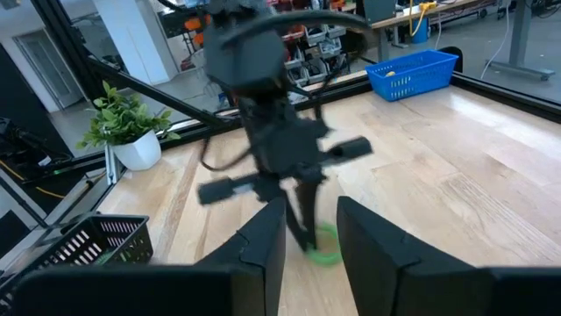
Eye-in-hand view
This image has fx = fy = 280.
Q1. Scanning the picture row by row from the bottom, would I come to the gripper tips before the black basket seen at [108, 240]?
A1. No

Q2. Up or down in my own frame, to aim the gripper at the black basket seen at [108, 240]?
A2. Down

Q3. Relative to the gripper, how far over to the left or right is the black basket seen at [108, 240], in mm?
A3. Left by 246 mm

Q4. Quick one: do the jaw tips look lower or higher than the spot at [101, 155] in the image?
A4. Lower

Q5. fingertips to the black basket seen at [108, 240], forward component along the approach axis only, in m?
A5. 0.22 m

